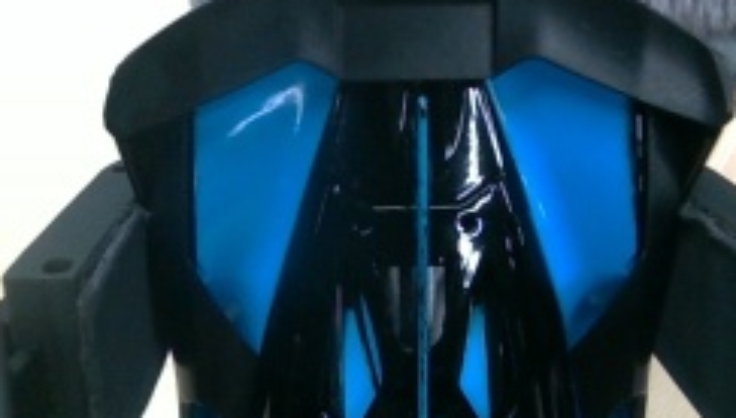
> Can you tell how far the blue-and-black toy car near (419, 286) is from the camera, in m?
approx. 0.072 metres
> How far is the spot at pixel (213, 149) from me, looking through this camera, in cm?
approx. 7.1 centimetres
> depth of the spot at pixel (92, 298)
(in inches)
approx. 2.5 inches
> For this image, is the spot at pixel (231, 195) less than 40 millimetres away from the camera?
no
